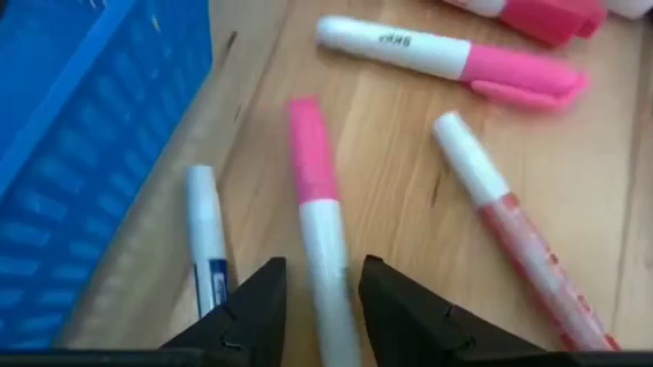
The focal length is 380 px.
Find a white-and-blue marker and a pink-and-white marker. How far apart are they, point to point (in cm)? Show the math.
White-and-blue marker: at (204, 236), depth: about 10.5 cm
Pink-and-white marker: at (316, 219), depth: about 10.1 cm
Difference across the image: about 3.1 cm
Depth difference = 10.5 - 10.1 = 0.4 cm
Distance = sqrt(difference across the image^2 + depth difference^2) = sqrt(3.1^2 + 0.4^2) = 3.1 cm
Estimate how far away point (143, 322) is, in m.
0.11
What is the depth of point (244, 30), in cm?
13.0
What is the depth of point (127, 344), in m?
0.11
